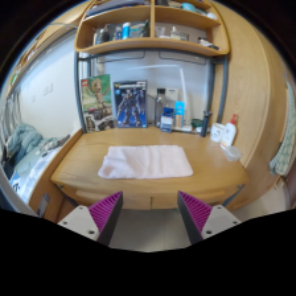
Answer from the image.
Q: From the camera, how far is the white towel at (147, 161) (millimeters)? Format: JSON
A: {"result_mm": 464}
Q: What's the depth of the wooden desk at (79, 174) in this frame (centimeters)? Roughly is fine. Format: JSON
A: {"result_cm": 41}
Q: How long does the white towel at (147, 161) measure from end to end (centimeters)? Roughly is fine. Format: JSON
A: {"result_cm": 35}
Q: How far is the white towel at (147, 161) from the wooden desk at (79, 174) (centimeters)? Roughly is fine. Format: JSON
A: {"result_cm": 29}
